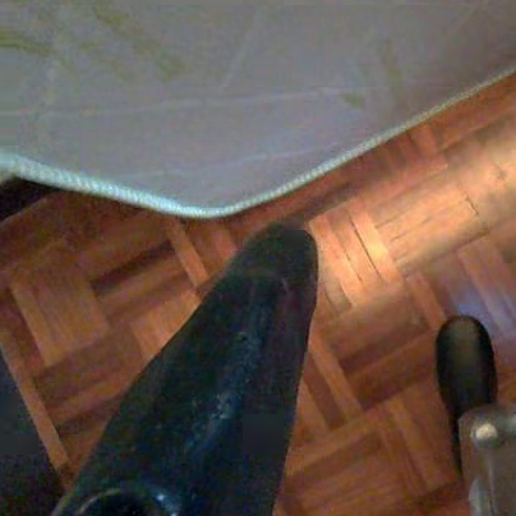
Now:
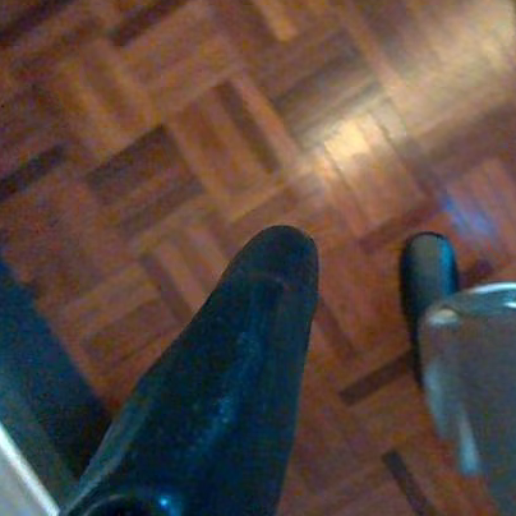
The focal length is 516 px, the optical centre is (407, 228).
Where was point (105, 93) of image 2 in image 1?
hidden
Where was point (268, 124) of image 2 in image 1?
[339, 379]
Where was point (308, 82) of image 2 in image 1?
[379, 341]
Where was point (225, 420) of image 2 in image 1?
on the gripper
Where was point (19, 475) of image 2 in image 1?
out of view
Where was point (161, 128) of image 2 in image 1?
hidden
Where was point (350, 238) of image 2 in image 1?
[411, 494]
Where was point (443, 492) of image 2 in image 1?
out of view
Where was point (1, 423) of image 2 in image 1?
out of view
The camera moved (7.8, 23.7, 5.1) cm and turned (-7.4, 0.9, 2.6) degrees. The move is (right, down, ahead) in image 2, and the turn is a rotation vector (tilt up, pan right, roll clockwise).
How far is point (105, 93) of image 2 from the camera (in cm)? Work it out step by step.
Same point in image 1: hidden, so can't triangulate
Depth ≈ 62.6 cm
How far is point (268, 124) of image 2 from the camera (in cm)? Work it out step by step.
Same point in image 1: (339, 379)
Lens distortion: small
With the camera's turn undone = (339, 379) rotated by (7.4, -0.9, -2.6) degrees = (338, 312)
Shift in y = 312 − 124 = 188 px
Pixels from centre = 312 − 228 = 84 px
Depth = (focal length × move down − pixels from centre × move ahead) ÷ shift = (516 × 23.7 − 84 × 5.1) ÷ 188 = (12229.2 − 428.4) ÷ 188 = 11800.8 ÷ 188 = 62.8 cm
